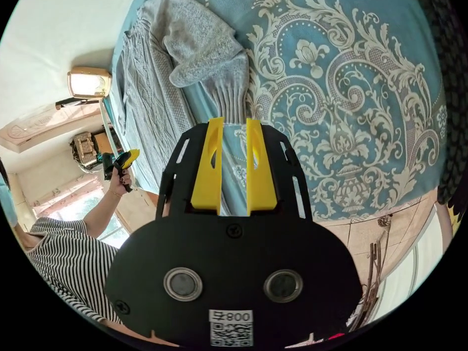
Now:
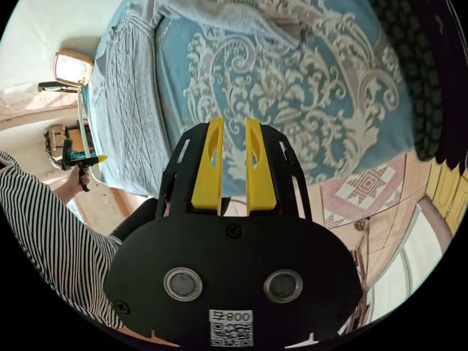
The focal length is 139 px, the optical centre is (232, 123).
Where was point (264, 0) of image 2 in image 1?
[337, 32]
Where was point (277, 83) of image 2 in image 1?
[346, 141]
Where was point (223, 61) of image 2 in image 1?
[286, 108]
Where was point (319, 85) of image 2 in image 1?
[383, 145]
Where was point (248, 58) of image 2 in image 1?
[316, 109]
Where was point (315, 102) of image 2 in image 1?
[376, 160]
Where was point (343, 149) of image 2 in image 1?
[387, 196]
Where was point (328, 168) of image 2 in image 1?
[372, 209]
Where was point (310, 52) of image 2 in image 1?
[382, 111]
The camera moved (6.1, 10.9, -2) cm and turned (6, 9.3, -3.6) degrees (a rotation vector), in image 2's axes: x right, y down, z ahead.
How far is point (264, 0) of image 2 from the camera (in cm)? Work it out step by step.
Match in image 1: (337, 32)
Lens distortion: too large to triangulate
Estimated depth ≈ 17.4 cm
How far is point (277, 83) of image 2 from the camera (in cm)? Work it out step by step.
Match in image 1: (346, 141)
Lens distortion: too large to triangulate
Estimated depth ≈ 19.3 cm
